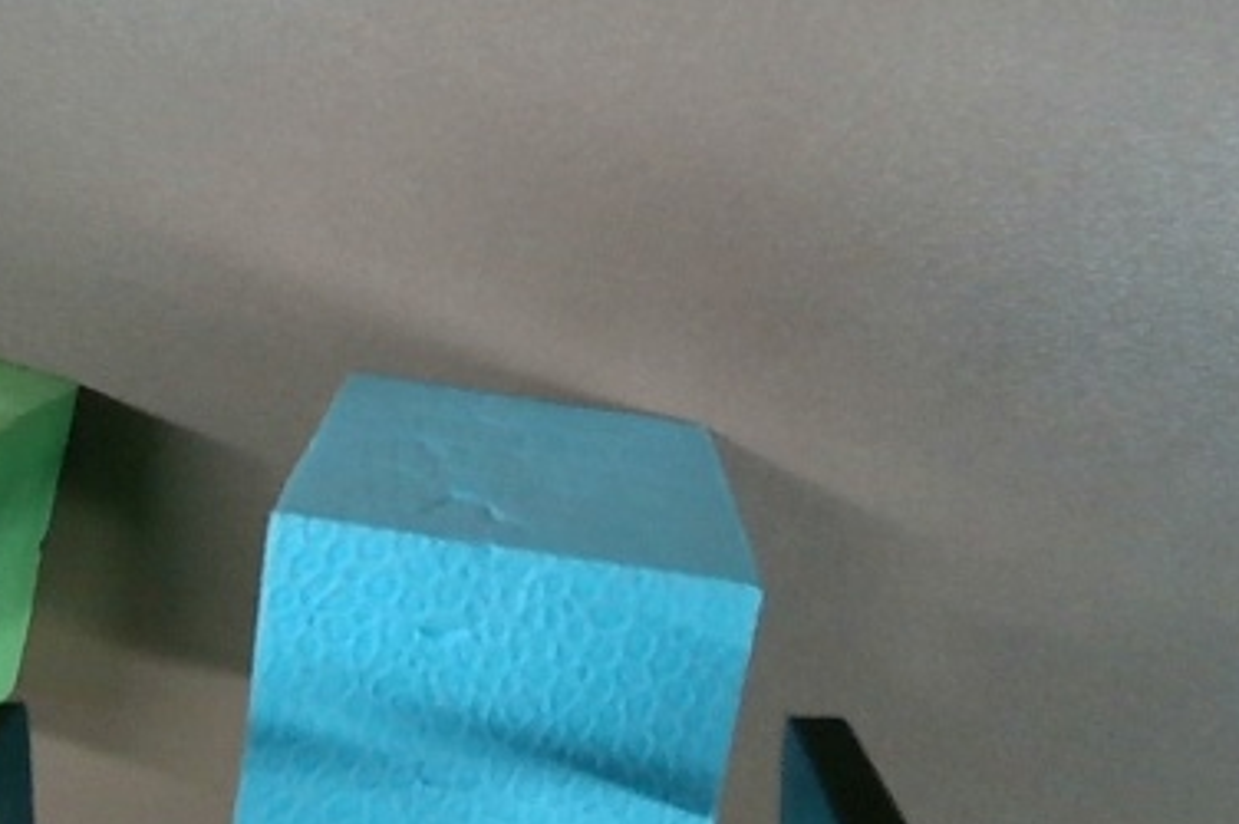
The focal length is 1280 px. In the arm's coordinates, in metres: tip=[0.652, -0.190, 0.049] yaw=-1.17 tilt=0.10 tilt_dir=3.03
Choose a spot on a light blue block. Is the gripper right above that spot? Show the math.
Light blue block: at (512, 594)
Spot straight below the gripper: (407, 780)
Gap right in the image: about 0.014 m
Gap up in the image: about 0.029 m
Image right, in the arm's axes = (cos(yaw), sin(yaw)) = (cos(-1.17), sin(-1.17)) = (0.390, -0.921)
Image up, in the arm's axes = (-sin(yaw), cos(yaw)) = (0.921, 0.390)
Move = gap right * image right + gap up * image up = 0.014 * (0.390, -0.921) + 0.029 * (0.921, 0.390) = (0.032, -0.002) m
Goal = tip + move = (0.652, -0.190) + (0.032, -0.002) = (0.684, -0.192) m
Length of the move = sqrt(0.032^2 + (-0.002)^2) = 0.032 m
Lined up (within 0.02 m)? 0.032 >= 0.02, so no
